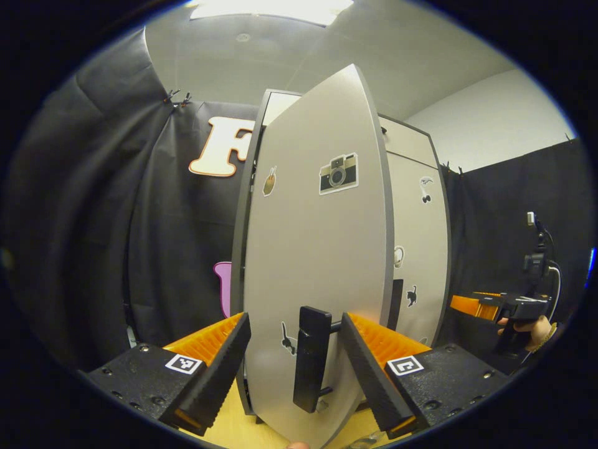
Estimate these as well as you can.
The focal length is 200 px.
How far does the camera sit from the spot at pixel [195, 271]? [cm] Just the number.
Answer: 56.3
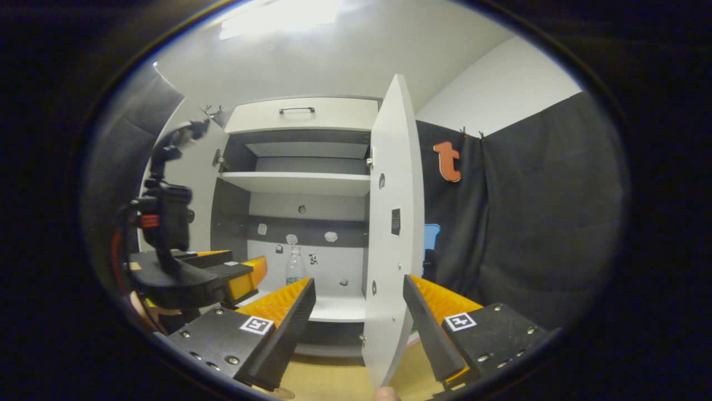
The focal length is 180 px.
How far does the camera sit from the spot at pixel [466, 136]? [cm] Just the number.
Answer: 99.2
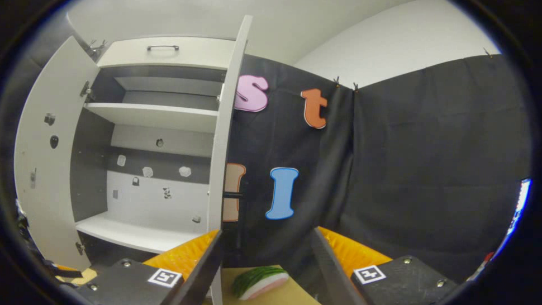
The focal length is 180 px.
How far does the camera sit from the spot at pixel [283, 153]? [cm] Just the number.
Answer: 91.8
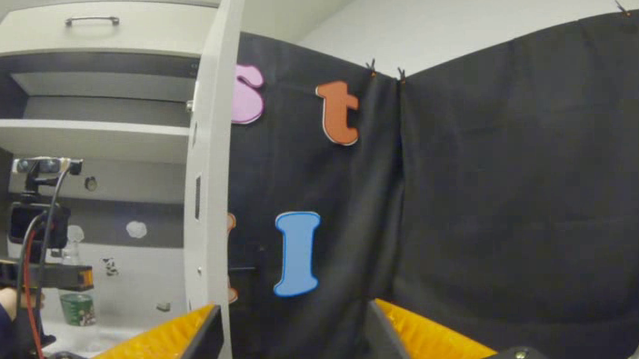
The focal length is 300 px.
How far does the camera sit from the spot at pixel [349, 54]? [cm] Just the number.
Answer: 185.3
